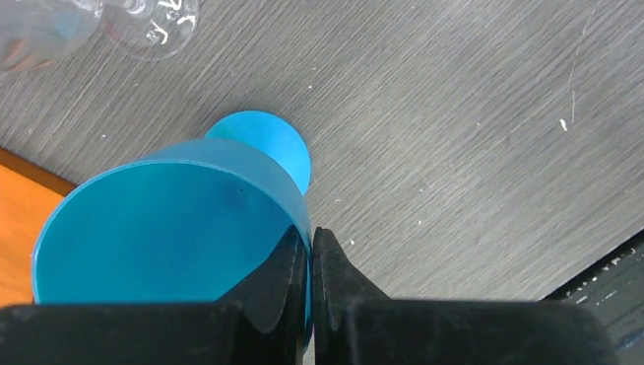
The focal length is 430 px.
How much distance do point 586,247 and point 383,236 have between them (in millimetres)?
142

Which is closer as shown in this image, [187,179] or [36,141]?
[187,179]

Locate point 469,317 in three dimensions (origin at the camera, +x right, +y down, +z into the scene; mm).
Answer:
(12, 11, 34)

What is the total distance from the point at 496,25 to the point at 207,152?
0.21m

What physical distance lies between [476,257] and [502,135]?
0.09 m

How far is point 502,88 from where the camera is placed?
269 millimetres

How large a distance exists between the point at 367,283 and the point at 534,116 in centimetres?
22.8

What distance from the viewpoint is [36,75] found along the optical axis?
11.07 inches

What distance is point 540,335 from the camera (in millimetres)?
33

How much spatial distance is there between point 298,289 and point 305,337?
1.8 cm

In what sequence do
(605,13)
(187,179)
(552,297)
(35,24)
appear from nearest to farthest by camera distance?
(35,24)
(187,179)
(605,13)
(552,297)

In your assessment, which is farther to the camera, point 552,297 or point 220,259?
point 552,297

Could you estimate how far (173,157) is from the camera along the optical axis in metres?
0.12

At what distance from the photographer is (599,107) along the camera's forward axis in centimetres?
26.9

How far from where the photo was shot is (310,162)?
0.944 ft

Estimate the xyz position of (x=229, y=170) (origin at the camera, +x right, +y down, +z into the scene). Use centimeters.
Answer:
(-2.6, -0.3, 12.0)

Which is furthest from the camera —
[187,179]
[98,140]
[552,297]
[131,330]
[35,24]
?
[552,297]

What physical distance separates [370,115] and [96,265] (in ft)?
0.61

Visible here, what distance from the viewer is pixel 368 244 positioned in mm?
306

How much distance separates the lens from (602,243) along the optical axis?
0.30 m

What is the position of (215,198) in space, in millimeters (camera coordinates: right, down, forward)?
(-49, 7, 193)

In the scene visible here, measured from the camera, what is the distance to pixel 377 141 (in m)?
0.28

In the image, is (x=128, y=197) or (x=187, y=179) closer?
(x=128, y=197)
